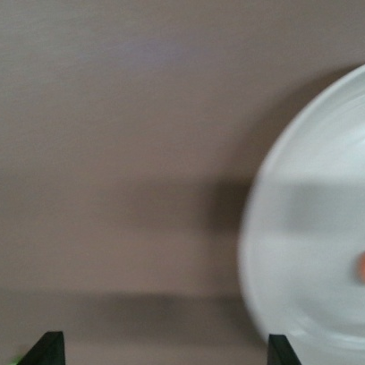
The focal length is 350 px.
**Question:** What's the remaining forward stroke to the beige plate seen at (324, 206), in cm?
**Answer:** 4.3 centimeters

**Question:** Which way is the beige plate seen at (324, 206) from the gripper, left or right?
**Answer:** right

